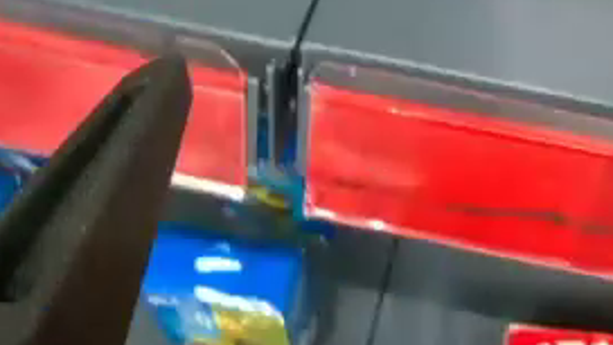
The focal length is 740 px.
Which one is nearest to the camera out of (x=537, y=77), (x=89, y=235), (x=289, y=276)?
(x=89, y=235)

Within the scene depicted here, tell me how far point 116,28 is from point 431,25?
89mm

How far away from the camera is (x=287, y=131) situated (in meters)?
0.226

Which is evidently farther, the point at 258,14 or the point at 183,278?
the point at 183,278

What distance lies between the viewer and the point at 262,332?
1.539 feet

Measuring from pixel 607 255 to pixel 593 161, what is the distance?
41mm

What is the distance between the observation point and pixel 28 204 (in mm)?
91

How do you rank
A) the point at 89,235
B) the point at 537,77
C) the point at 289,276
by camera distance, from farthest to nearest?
the point at 289,276
the point at 537,77
the point at 89,235

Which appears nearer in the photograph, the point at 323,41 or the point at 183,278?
the point at 323,41

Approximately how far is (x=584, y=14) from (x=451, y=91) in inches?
1.86

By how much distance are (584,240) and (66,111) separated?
16.3cm

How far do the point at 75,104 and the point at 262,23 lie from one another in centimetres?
6.6

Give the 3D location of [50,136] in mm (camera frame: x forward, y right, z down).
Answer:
(250, -80, -12)

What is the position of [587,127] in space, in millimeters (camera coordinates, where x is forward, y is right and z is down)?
(187, 75, -12)

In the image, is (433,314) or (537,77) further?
(433,314)

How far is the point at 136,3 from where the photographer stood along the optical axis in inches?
8.48

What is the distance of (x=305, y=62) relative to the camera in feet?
0.668

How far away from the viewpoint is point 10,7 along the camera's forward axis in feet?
0.727

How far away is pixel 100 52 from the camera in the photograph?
0.722 feet

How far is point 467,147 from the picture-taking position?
0.202 meters

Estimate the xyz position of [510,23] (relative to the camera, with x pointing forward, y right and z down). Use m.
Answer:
(0.201, 0.058, -0.042)

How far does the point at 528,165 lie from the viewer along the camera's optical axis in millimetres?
201

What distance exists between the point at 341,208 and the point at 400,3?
6.7cm
